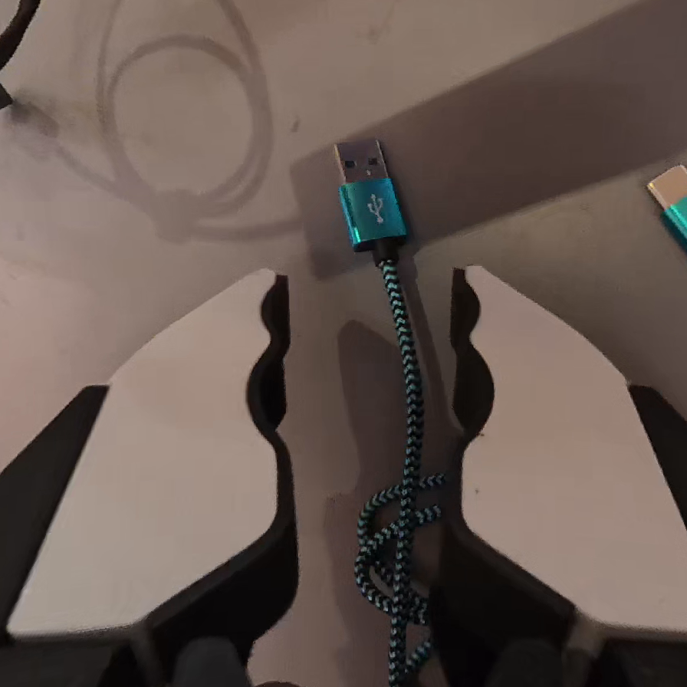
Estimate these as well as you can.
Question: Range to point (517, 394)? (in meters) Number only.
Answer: 0.090

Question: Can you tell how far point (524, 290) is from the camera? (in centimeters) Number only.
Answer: 13.8

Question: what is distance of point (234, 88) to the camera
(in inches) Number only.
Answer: 7.4

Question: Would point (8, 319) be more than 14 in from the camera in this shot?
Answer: No

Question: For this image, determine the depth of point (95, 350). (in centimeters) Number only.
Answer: 21.3

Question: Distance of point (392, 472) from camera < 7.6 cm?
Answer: No

